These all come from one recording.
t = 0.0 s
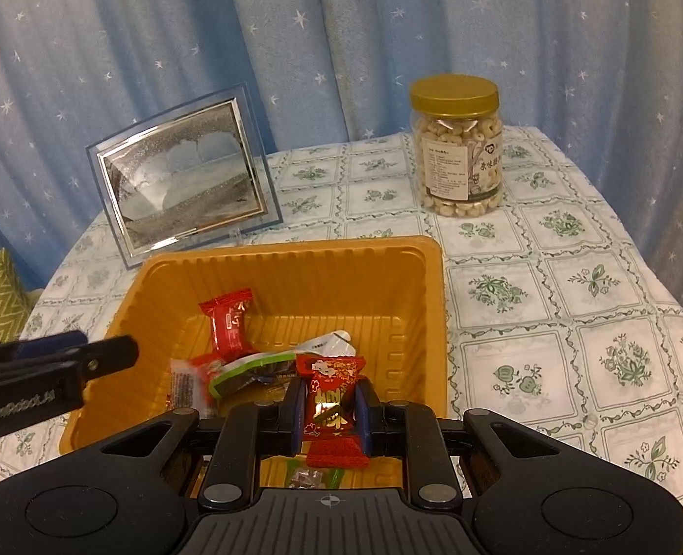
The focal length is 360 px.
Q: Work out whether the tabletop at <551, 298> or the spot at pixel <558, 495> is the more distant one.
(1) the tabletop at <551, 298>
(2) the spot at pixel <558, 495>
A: (1) the tabletop at <551, 298>
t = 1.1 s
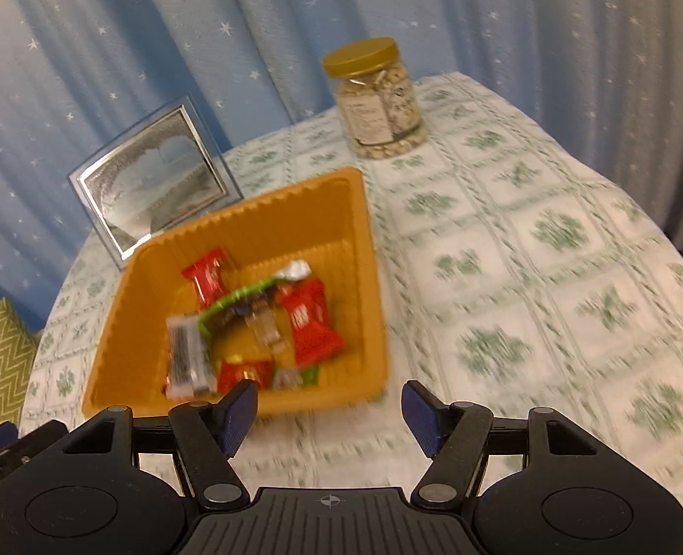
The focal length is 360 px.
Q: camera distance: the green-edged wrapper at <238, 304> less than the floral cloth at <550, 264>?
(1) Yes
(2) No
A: (2) No
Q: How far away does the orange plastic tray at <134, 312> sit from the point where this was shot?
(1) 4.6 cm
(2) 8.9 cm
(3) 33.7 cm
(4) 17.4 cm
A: (3) 33.7 cm
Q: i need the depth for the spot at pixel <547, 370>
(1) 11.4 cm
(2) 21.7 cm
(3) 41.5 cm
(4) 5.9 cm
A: (2) 21.7 cm
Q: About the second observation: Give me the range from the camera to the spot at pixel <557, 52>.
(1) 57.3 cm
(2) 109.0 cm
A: (1) 57.3 cm
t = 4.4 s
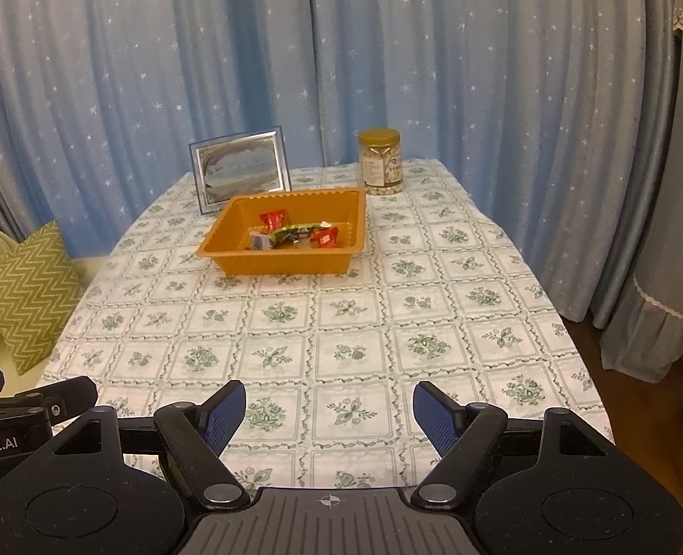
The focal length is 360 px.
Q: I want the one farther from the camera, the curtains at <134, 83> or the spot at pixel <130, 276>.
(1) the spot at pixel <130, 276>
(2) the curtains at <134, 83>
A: (2) the curtains at <134, 83>
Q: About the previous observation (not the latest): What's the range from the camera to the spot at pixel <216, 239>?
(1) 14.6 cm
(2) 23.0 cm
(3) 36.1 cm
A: (3) 36.1 cm
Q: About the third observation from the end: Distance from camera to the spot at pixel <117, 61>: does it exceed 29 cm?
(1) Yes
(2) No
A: (1) Yes
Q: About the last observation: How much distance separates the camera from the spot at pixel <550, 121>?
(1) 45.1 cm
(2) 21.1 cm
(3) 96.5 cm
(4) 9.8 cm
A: (3) 96.5 cm
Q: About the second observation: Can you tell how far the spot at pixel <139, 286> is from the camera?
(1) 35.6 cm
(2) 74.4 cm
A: (1) 35.6 cm
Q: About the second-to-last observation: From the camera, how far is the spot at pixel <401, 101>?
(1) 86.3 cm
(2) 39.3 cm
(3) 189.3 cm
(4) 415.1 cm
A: (2) 39.3 cm
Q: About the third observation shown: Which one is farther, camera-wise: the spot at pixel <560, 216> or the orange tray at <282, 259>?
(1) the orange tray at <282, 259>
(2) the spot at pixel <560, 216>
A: (2) the spot at pixel <560, 216>
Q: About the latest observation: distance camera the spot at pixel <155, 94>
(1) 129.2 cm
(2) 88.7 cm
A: (2) 88.7 cm
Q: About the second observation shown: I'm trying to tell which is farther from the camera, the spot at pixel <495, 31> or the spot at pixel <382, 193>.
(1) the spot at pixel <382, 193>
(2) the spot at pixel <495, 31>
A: (2) the spot at pixel <495, 31>
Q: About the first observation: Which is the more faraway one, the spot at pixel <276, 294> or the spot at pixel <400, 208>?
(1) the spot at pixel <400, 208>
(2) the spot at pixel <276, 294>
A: (1) the spot at pixel <400, 208>
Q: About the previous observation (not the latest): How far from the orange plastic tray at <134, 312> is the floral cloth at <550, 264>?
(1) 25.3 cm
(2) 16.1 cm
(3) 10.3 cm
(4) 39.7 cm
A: (4) 39.7 cm
